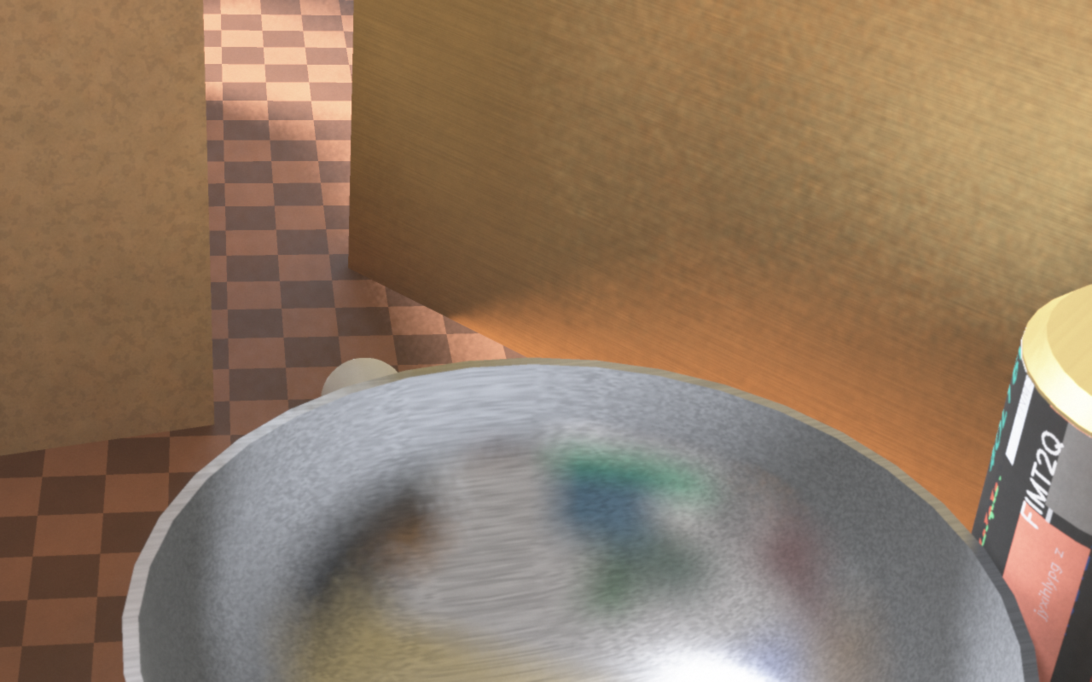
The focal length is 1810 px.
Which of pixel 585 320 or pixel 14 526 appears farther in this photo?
pixel 585 320

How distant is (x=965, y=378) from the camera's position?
1.482 ft

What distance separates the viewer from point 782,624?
1.381ft

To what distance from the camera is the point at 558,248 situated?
522mm

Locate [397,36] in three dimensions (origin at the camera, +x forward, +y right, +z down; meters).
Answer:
(0.529, -0.043, -0.089)

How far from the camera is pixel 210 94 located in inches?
26.93

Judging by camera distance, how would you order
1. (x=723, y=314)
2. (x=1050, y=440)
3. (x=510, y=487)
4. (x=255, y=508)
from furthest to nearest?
1. (x=723, y=314)
2. (x=510, y=487)
3. (x=255, y=508)
4. (x=1050, y=440)

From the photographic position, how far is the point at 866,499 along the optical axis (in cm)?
41.2

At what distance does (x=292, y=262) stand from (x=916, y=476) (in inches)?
8.63

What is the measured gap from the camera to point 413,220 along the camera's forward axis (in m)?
0.56

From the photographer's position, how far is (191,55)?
445 millimetres

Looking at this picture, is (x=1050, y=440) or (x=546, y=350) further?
(x=546, y=350)

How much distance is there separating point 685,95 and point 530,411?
0.319ft

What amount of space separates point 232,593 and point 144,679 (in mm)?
56

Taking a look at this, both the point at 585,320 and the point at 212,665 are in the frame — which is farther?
the point at 585,320

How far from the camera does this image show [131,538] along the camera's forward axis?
0.46 m

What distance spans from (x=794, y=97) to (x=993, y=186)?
0.183 feet

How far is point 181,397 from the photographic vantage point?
19.61 inches

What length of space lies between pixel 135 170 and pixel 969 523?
9.13 inches

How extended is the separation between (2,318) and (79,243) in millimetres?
28

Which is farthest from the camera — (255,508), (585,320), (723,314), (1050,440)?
(585,320)

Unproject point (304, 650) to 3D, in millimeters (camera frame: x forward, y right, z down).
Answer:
(405, -54, 69)

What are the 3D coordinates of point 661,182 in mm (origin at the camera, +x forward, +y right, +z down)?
(488, 31, -43)
